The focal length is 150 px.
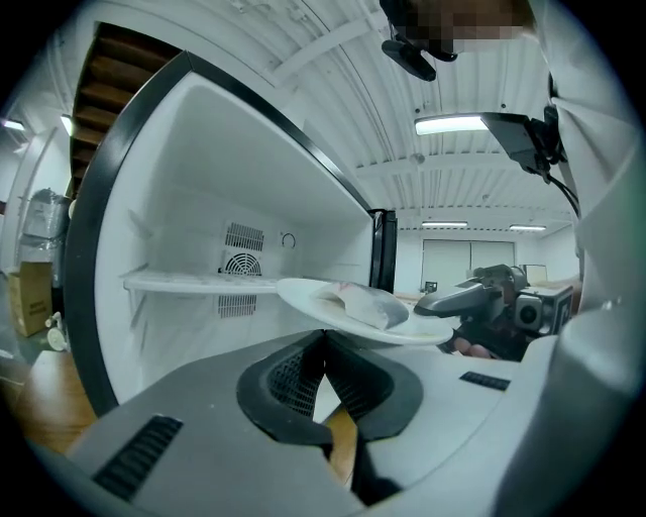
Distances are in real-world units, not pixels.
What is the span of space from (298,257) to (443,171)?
3.753 metres

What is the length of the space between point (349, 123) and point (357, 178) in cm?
128.4

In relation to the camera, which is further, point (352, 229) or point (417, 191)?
point (417, 191)

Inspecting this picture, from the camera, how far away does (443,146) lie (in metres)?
1.904

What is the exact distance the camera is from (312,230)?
1.443 feet

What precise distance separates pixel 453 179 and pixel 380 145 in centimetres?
194.6

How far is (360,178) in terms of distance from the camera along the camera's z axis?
10.346 ft

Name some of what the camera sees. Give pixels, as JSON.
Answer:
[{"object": "plate", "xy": [302, 296]}, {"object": "round fan vent", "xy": [242, 265]}, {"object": "shelf", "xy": [191, 284]}]

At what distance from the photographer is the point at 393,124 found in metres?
1.802

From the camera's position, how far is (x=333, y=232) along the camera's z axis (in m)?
0.410

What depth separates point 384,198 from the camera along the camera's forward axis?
4.210m

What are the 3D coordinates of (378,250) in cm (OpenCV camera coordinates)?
(13.2, -1.7, 37.1)

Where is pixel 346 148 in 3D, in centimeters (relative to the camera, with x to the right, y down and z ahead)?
(40.6, -207.3, 253.8)

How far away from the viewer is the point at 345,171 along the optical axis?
2.784 m

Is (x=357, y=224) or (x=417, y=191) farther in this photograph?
(x=417, y=191)

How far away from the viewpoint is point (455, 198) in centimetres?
329.6

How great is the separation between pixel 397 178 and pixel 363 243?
369.0 centimetres
